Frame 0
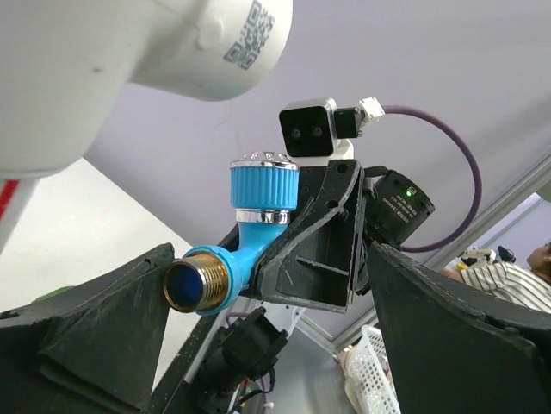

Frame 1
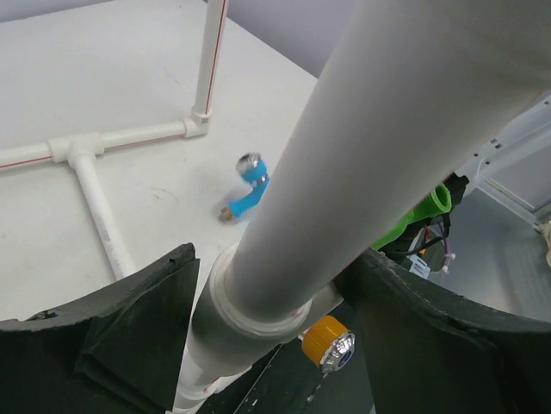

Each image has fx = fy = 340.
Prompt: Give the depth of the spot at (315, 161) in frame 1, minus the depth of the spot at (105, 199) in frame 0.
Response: -0.606 metres.

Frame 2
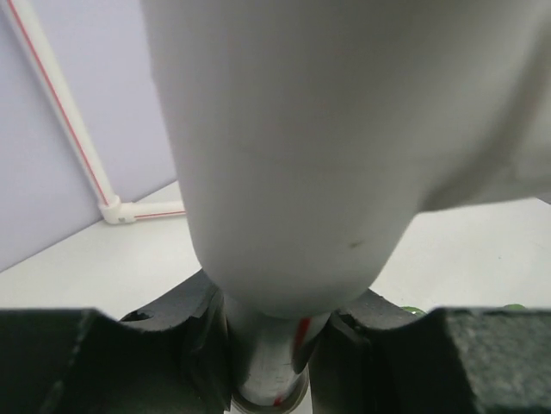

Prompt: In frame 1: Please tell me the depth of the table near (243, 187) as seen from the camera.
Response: Around 0.509 metres.

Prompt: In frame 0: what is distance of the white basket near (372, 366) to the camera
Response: Around 0.716 metres.

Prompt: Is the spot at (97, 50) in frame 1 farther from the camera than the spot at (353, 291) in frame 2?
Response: Yep.

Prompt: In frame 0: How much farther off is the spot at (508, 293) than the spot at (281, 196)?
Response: Around 1.297 metres.

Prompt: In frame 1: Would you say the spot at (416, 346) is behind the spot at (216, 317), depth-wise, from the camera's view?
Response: Nope.

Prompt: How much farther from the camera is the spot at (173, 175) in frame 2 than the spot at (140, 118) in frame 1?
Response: 0.107 metres.

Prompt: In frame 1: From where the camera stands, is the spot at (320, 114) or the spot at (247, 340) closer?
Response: The spot at (320, 114).

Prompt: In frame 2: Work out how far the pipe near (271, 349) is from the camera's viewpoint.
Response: Around 0.103 metres.

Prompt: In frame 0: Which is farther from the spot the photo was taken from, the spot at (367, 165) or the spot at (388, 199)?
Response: The spot at (367, 165).

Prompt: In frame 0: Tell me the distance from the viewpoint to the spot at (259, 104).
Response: Around 0.672 metres.

